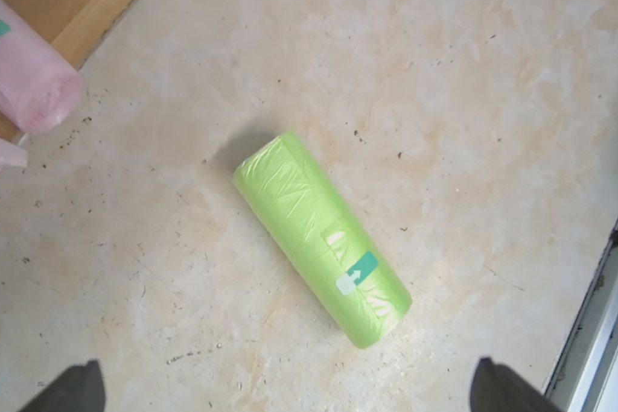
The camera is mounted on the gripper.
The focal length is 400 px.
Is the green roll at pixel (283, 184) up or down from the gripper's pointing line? down
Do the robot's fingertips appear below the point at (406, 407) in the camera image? no
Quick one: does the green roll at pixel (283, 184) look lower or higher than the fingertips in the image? higher
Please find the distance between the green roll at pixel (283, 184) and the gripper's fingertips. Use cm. roughly 15.3 cm
